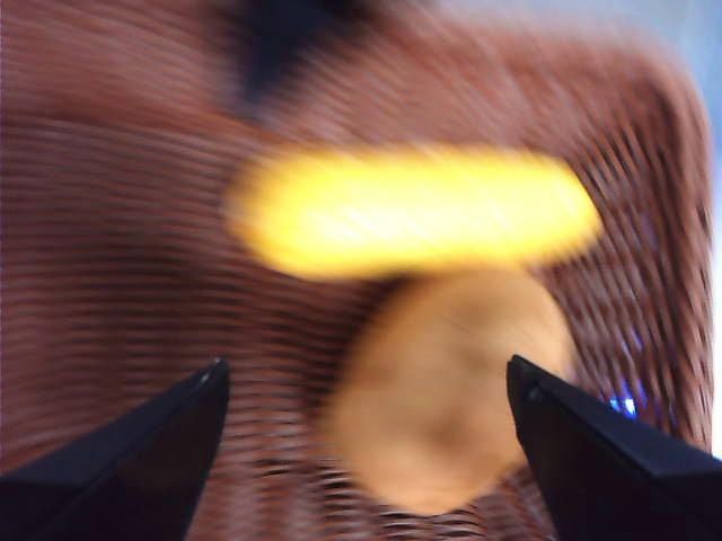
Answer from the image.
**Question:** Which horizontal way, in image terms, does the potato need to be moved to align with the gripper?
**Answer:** left

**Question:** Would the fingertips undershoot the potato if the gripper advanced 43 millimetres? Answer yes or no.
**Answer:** no

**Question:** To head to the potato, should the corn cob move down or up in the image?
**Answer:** down

